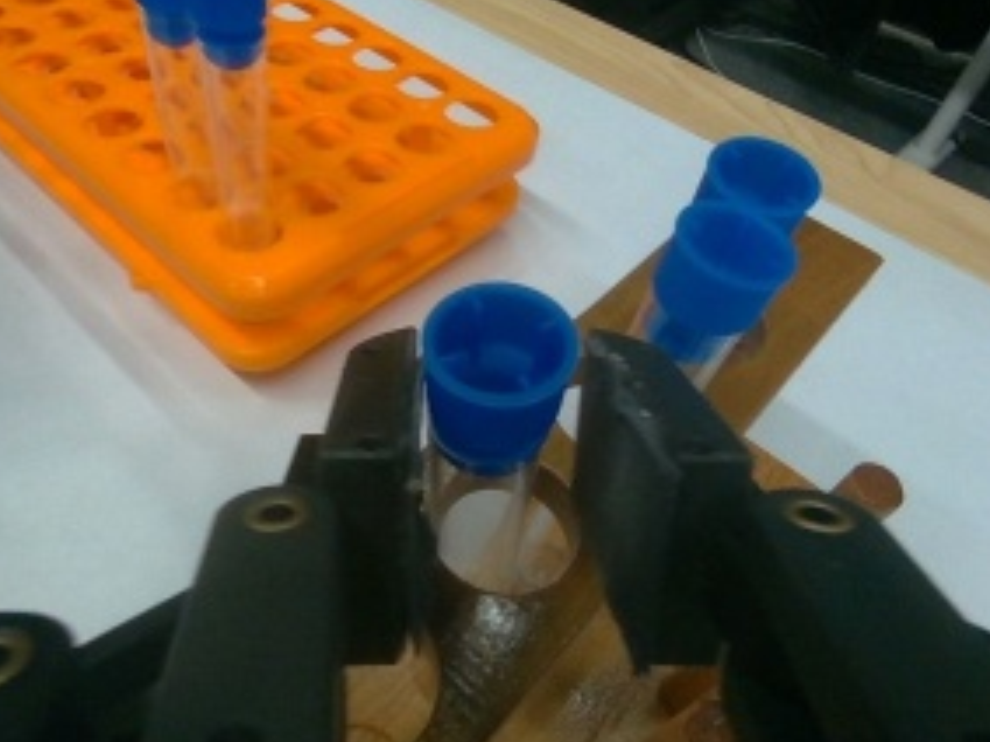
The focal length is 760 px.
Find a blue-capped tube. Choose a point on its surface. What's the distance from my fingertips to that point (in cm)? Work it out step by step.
Where the fingertips would meet: at (485, 400), depth ≈ 11.2 cm
Blue-capped tube: at (222, 50), depth ≈ 15.6 cm
Forward = object depth - fingertip depth = 15.6 - 11.2 = 4.4 cm
Right of the fingertips ≈ -5.1 cm
Down from the fingertips ≈ -6.9 cm
Total distance = √(forward² + right² + down²) = √(4.4² + (-5.1)² + (-6.9)²) = 9.6 cm
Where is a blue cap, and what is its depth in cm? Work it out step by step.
Pixel: (501, 344)
Edges: (501, 285), (501, 470)
Size in the image = 470 - 285 = 185 px
Real size ≈ 1.9 cm
Distance from the camera = focal length × real size / size in the image = 760 × 1.9 / 185 = 7.8 cm
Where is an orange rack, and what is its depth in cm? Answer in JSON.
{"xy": [397, 145], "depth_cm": 23.4}
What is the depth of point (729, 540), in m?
0.070
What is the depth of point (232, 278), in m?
0.194
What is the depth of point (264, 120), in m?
0.175
